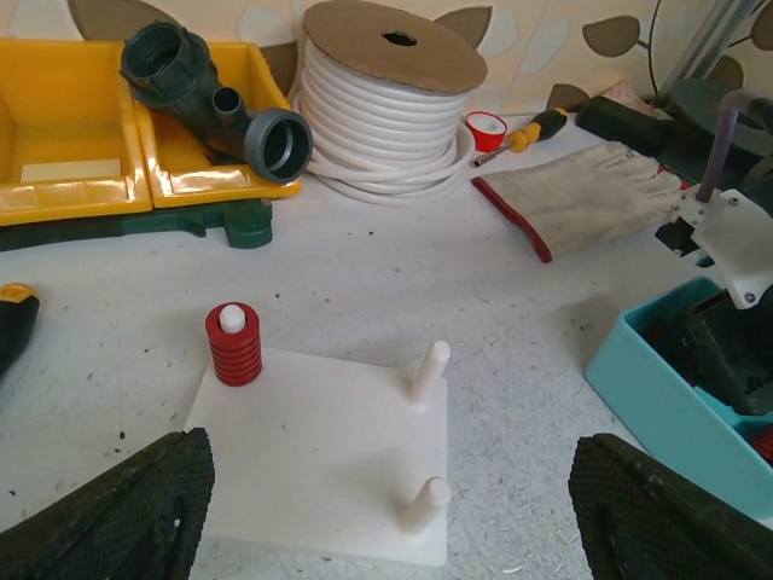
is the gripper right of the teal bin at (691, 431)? nope
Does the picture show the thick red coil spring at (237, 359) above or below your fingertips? above
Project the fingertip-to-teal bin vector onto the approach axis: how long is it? roughly 15.7 centimeters
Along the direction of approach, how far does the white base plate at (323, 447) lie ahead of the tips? roughly 14.4 centimeters
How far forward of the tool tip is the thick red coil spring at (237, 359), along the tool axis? roughly 15.8 centimeters
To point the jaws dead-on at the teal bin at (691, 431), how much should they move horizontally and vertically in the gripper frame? 18.4 centimeters right; 13.1 centimeters down
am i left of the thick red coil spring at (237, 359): nope
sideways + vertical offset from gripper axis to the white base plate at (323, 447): 4.5 centimeters left; 13.3 centimeters down
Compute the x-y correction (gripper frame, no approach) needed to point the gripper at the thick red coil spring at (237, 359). 9.4 centimeters left; 8.0 centimeters down
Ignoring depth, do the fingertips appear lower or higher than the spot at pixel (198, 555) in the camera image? higher
